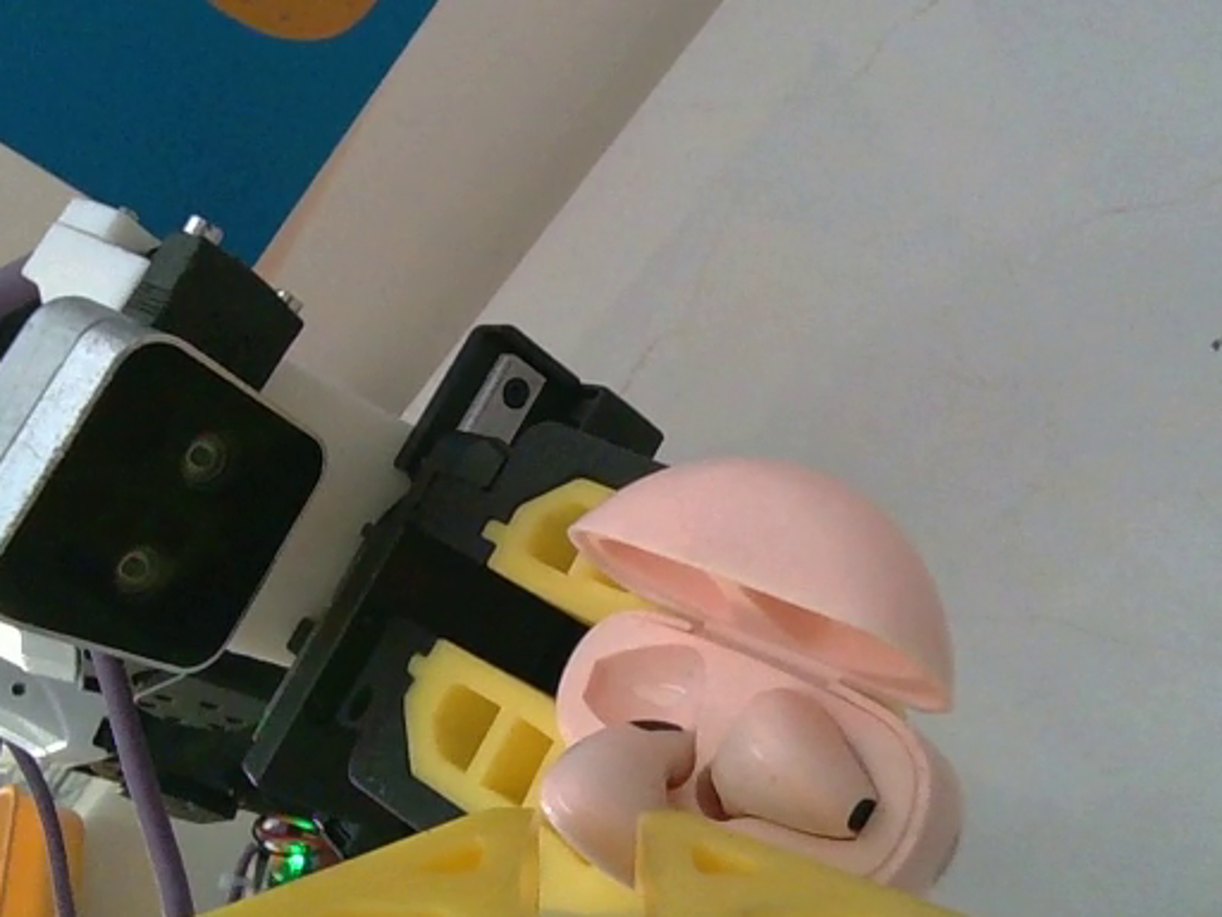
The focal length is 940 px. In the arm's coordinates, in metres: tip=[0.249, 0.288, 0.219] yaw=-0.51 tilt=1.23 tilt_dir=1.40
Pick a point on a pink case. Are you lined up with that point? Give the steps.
Pink case: at (788, 588)
Spot straight below the gripper: (592, 852)
Error right in the image ≈ 0.025 m
Error up in the image ≈ 0.020 m
Image right, in the arm's axes = (cos(yaw), sin(yaw)) = (cos(-0.51), sin(-0.51)) = (0.873, -0.488)
Image up, in the arm's axes = (-sin(yaw), cos(yaw)) = (0.488, 0.873)
Move = error right · image right + error up · image up = 0.025 · (0.873, -0.488) + 0.020 · (0.488, 0.873) = (0.032, 0.005) m
Goal = tip + move = (0.249, 0.288) + (0.032, 0.005) = (0.281, 0.293) m
Distance to move = √(0.032² + 0.005²) = 0.032 m
Lined up (within 0.02 m)? 0.032 ≥ 0.02, so no
